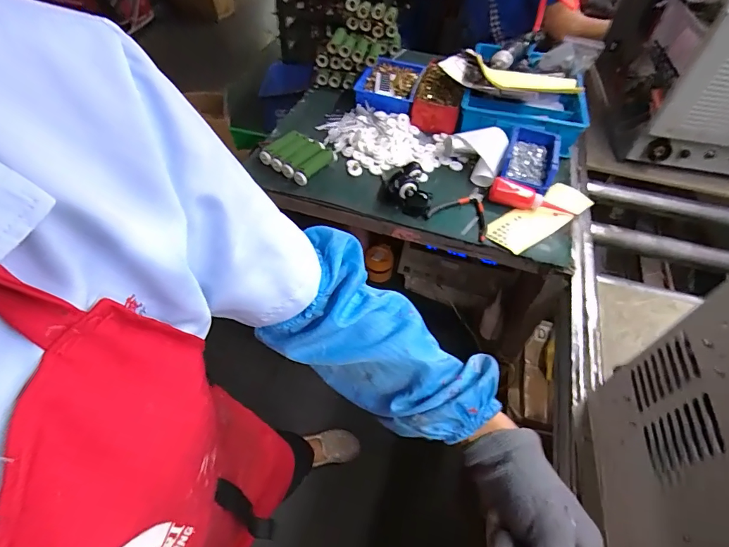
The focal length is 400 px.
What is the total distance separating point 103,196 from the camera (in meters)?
0.16

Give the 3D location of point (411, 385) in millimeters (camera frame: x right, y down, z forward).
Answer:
(39, 92, 329)

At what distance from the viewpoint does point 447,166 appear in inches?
35.51

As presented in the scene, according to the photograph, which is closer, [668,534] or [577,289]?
[668,534]

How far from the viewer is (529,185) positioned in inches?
32.33

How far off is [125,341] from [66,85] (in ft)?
0.35

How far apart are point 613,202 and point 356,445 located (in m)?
0.96

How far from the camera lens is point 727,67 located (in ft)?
2.52

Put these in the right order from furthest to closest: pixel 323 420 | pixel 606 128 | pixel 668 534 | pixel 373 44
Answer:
1. pixel 323 420
2. pixel 373 44
3. pixel 606 128
4. pixel 668 534

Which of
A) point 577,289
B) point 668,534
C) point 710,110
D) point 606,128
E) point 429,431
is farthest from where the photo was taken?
point 606,128

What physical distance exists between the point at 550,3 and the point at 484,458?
1.35 metres

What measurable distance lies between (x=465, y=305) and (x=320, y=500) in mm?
744

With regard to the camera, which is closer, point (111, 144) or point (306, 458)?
point (111, 144)

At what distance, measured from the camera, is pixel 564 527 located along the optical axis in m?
0.27

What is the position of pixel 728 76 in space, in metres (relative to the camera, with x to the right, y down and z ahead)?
(0.710, -0.384, 0.778)

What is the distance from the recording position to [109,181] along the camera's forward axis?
0.528ft

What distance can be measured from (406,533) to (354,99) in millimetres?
1219

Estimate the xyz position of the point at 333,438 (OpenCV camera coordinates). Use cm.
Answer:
(-9.4, 50.5, 122.1)

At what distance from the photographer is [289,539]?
3.827 feet

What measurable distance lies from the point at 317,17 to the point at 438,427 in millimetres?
2634

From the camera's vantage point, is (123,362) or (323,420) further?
(323,420)

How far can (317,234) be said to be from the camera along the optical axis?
1.125ft

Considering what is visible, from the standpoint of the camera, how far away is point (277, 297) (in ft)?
0.92
